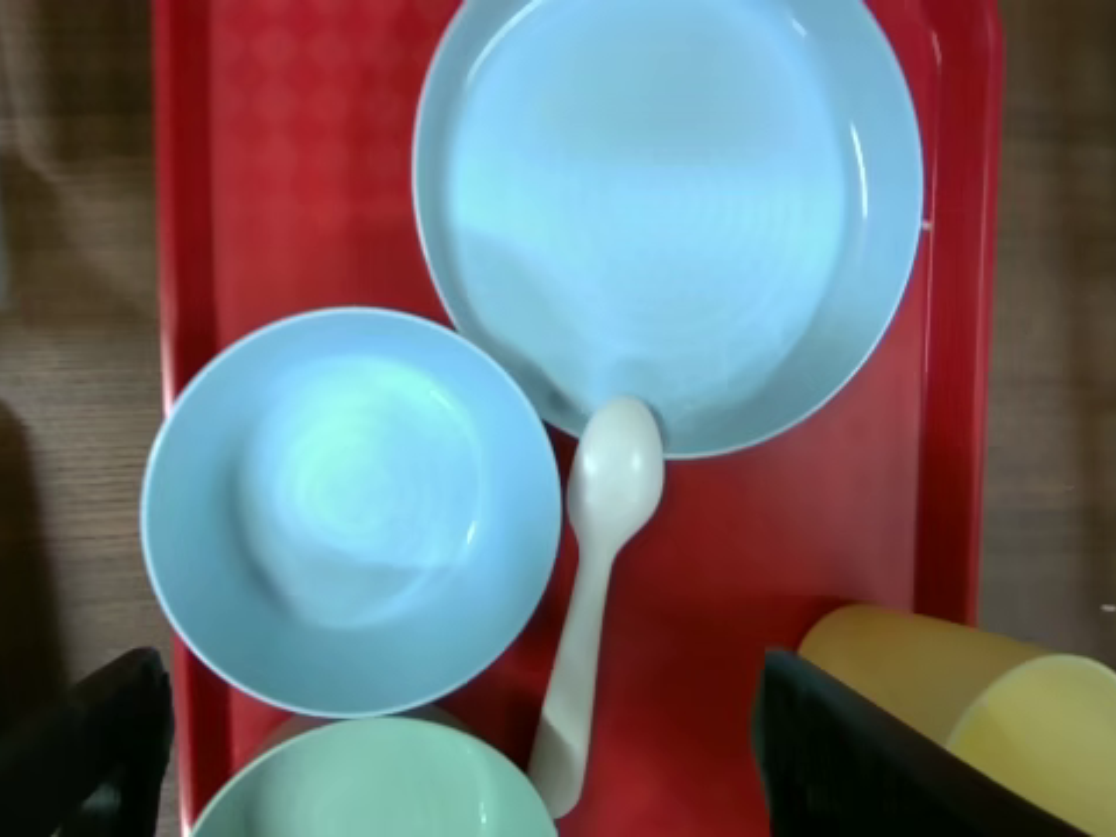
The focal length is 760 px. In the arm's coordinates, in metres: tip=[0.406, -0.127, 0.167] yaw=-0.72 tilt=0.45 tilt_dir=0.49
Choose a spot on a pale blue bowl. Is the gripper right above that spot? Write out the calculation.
Pale blue bowl: at (352, 491)
Going straight down, the gripper lands at: (382, 500)
Gap right in the picture ≈ -0.010 m
Gap up in the picture ≈ 0.003 m
Picture right, in the arm's axes = (cos(yaw), sin(yaw)) = (cos(-0.72), sin(-0.72)) = (0.752, -0.659)
Picture up, in the arm's axes = (-sin(yaw), cos(yaw)) = (0.659, 0.752)
Move = gap right × picture right + gap up × picture up = -0.010 × (0.752, -0.659) + 0.003 × (0.659, 0.752) = (-0.006, 0.009) m
Target = tip + move = (0.406, -0.127) + (-0.006, 0.009) = (0.400, -0.118) m
Length of the move = √((-0.006)² + 0.009²) = 0.011 m
Lined up (within 0.02 m)? 0.011 < 0.02, so yes
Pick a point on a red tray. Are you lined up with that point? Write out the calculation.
Red tray: at (805, 524)
Going straight down, the gripper lands at: (382, 500)
Gap right in the picture ≈ 0.165 m
Gap up in the picture ≈ -0.012 m
Picture right, in the arm's axes = (cos(yaw), sin(yaw)) = (cos(-0.72), sin(-0.72)) = (0.752, -0.659)
Picture up, in the arm's axes = (-sin(yaw), cos(yaw)) = (0.659, 0.752)
Move = gap right × picture right + gap up × picture up = 0.165 × (0.752, -0.659) + (-0.012) × (0.659, 0.752) = (0.116, -0.118) m
Target = tip + move = (0.406, -0.127) + (0.116, -0.118) = (0.522, -0.245) m
Length of the move = √(0.116² + (-0.118)²) = 0.165 m
Lined up (within 0.02 m)? 0.165 ≥ 0.02, so no
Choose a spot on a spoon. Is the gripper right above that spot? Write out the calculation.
Spoon: at (614, 491)
Going straight down, the gripper lands at: (382, 500)
Gap right in the picture ≈ 0.075 m
Gap up in the picture ≈ 0.006 m
Picture right, in the arm's axes = (cos(yaw), sin(yaw)) = (cos(-0.72), sin(-0.72)) = (0.752, -0.659)
Picture up, in the arm's axes = (-sin(yaw), cos(yaw)) = (0.659, 0.752)
Move = gap right × picture right + gap up × picture up = 0.075 × (0.752, -0.659) + 0.006 × (0.659, 0.752) = (0.060, -0.045) m
Target = tip + move = (0.406, -0.127) + (0.060, -0.045) = (0.466, -0.172) m
Length of the move = √(0.060² + (-0.045)²) = 0.075 m
Lined up (within 0.02 m)? 0.075 ≥ 0.02, so no
